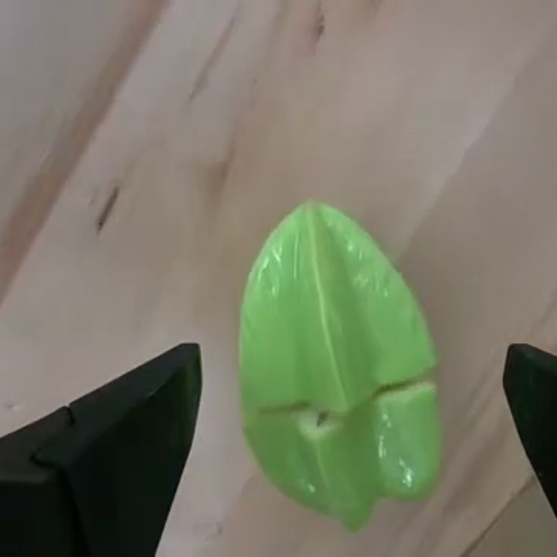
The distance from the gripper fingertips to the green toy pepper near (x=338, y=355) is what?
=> Roughly 0.7 cm
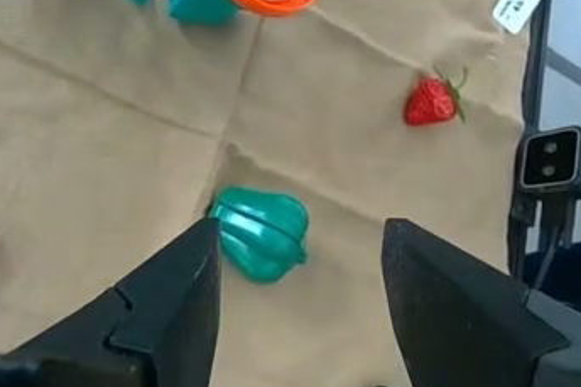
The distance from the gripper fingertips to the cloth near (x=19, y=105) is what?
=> Roughly 22.1 cm
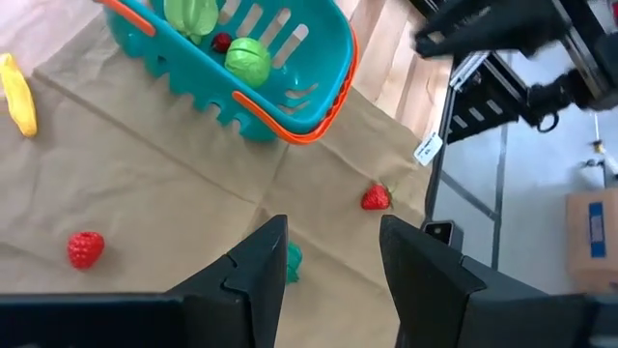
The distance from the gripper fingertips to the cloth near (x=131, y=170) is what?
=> Roughly 23.5 cm
